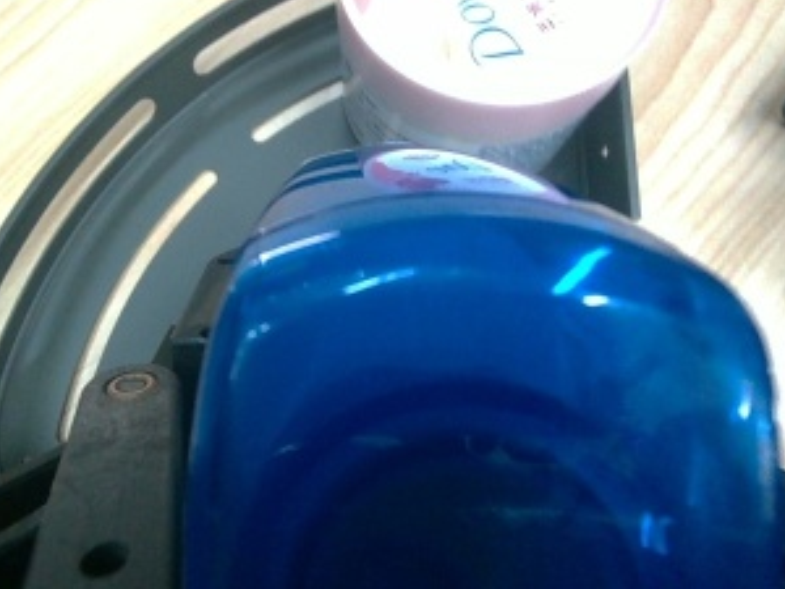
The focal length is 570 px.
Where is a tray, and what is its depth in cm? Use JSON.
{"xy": [150, 192], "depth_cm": 23.1}
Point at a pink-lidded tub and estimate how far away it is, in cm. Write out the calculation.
Location: (488, 45)
Endpoints: (346, 66), (626, 66)
Size in pixels = 626 − 346 = 280 px
Real size ≈ 8.0 cm
Distance from the camera = focal length × real size ÷ size in pixels = 570 × 8.0 ÷ 280 = 16.3 cm
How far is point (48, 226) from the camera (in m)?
0.218
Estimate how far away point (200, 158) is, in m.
0.233
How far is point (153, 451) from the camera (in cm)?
6.5
